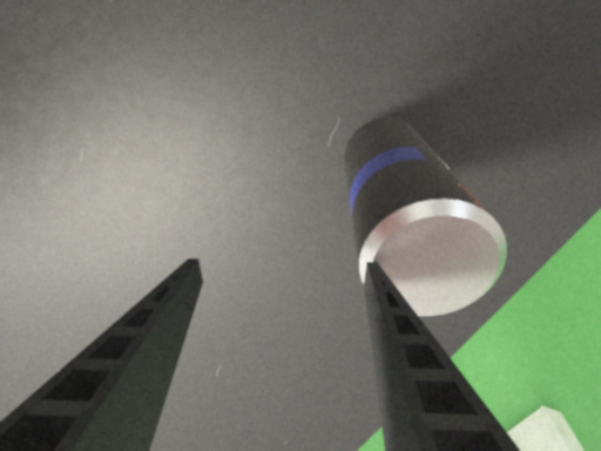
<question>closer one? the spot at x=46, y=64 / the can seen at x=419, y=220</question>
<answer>the can seen at x=419, y=220</answer>
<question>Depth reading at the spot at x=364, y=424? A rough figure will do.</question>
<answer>around 16 inches</answer>
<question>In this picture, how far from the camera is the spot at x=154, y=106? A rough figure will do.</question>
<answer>around 9 inches</answer>
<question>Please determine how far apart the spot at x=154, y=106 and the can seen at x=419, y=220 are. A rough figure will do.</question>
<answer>around 8 inches</answer>
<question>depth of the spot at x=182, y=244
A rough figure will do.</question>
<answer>around 11 inches</answer>
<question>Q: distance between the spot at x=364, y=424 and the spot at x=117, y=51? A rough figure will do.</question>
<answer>around 17 inches</answer>
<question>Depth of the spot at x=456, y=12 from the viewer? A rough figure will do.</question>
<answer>around 8 inches</answer>
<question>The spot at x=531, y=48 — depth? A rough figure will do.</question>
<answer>around 8 inches</answer>
